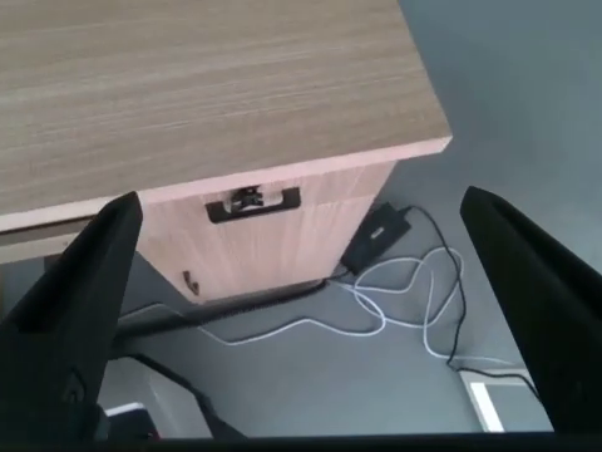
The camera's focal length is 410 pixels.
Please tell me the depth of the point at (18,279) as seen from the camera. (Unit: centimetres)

Approximately 96.5 centimetres.

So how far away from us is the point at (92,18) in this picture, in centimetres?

It's roughly 42.3 centimetres from the lens.

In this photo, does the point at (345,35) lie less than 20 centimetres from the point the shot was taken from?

nope

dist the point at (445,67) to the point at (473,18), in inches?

Estimated: 10.5 inches.

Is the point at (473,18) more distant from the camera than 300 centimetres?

nope

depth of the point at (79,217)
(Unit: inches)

I'd estimate 14.8 inches.

